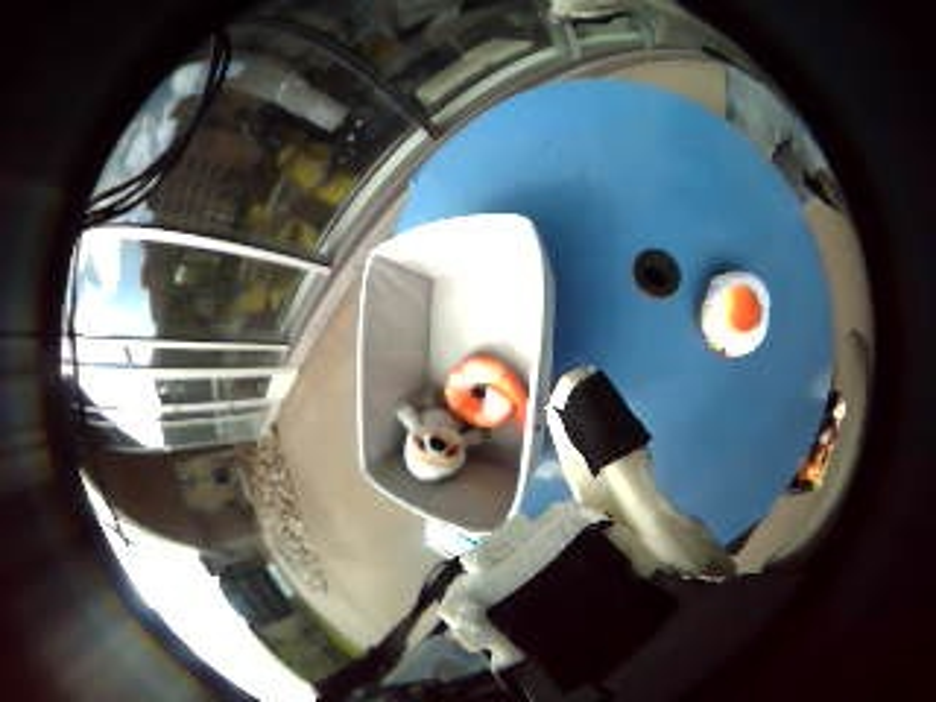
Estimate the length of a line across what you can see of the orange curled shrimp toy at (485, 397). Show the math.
True size ≈ 11.3 cm
Endpoints: (485, 355), (485, 428)
Size in the image = 428 − 355 = 73 px
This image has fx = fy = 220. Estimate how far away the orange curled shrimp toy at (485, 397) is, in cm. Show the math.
Distance = focal length × true size ÷ size in the image = 220 × 11.3 ÷ 73 = 34.1 cm
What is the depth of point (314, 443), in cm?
216.8
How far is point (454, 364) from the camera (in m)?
0.388
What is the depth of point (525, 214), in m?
0.335
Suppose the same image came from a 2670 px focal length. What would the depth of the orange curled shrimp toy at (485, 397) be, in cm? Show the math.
Distance = focal length × true size ÷ size in the image = 2670 × 11.3 ÷ 73 = 413.3 cm
